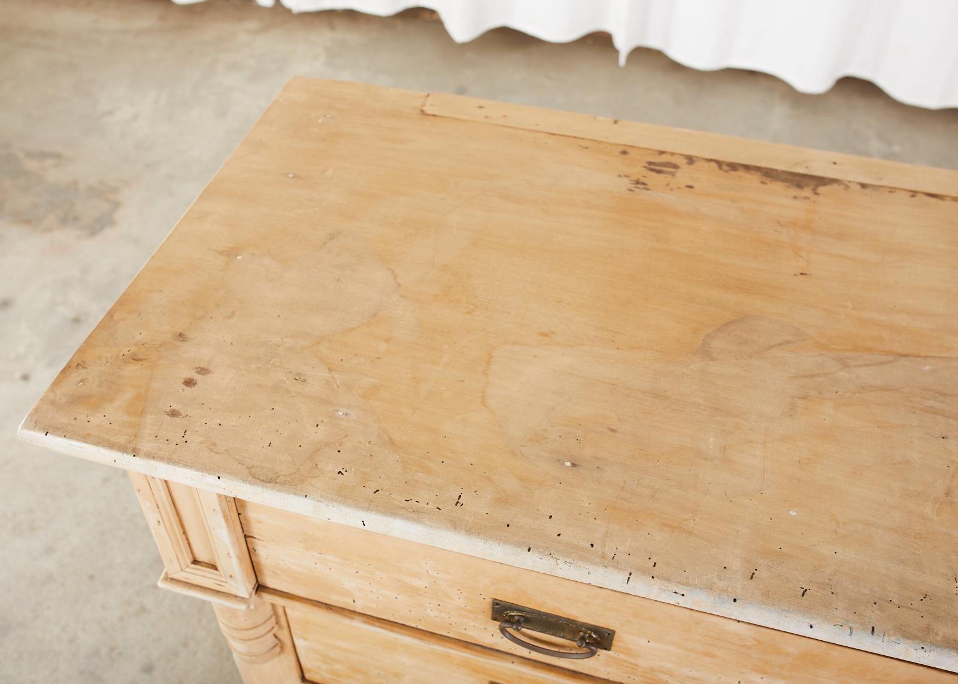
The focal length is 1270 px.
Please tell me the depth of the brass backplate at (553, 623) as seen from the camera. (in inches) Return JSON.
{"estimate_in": 39.2}
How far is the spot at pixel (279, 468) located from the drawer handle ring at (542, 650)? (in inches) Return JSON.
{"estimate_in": 10.0}
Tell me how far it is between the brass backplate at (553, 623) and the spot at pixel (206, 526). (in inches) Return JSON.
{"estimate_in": 11.5}
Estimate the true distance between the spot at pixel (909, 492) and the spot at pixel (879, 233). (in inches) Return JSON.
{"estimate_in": 11.9}
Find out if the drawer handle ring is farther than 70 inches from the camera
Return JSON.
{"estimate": false}
